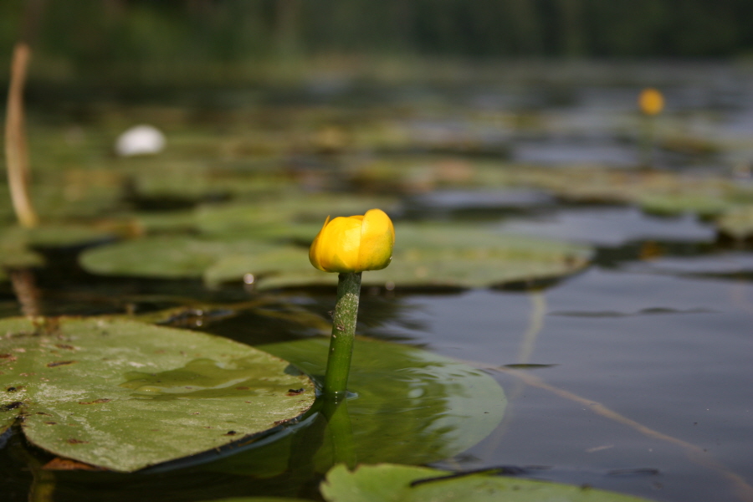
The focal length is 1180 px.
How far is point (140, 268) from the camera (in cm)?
91.0
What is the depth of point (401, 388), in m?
0.679
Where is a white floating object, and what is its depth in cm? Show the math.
Location: (140, 141)
Edge pixels: (115, 145), (164, 137)
Span in the image = √((164 − 115)² + (145 − 137)²) = 50 px
Real span ≈ 6.9 cm
Depth = focal length × real span ÷ span in the image = 1180 × 6.9 ÷ 50 = 162.8 cm
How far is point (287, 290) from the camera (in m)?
0.880
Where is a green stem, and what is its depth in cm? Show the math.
Location: (342, 334)
Edge pixels: (334, 396), (351, 272)
Span in the image = √((351 − 334)² + (396 − 272)²) = 125 px
Real span ≈ 6.7 cm
Depth = focal length × real span ÷ span in the image = 1180 × 6.7 ÷ 125 = 63.2 cm
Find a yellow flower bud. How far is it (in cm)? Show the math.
Location: (354, 243)
Edge pixels: (309, 255), (394, 232)
Span in the image = √((394 − 309)² + (255 − 232)²) = 88 px
Real span ≈ 4.5 cm
Depth = focal length × real span ÷ span in the image = 1180 × 4.5 ÷ 88 = 60.3 cm
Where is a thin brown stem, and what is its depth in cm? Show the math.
Location: (18, 140)
Edge pixels: (17, 43), (23, 226)
Span in the image = √((23 − 17)² + (226 − 43)²) = 183 px
Real span ≈ 15.9 cm
Depth = focal length × real span ÷ span in the image = 1180 × 15.9 ÷ 183 = 102.5 cm
